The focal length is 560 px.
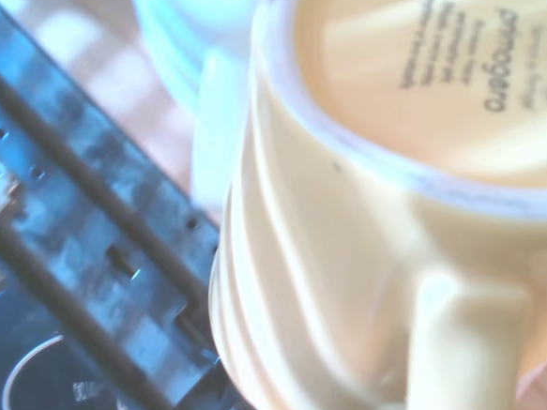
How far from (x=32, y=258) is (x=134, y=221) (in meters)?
0.057

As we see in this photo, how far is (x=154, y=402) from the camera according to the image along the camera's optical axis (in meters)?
0.288

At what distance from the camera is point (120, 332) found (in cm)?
29.4

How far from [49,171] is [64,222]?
29 millimetres

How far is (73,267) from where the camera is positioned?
0.300 meters

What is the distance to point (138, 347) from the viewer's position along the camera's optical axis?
292 mm

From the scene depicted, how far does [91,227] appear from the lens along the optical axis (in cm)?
30.1

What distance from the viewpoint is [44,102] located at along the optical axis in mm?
310

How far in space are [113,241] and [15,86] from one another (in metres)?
0.101

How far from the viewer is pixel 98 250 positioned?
0.981 ft

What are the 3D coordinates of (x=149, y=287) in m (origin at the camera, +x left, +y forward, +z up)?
(0.064, 0.295, -0.043)

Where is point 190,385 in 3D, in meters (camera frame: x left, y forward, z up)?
(0.042, 0.288, -0.092)

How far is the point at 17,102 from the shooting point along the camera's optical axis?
31.0 cm

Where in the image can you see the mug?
(351, 261)
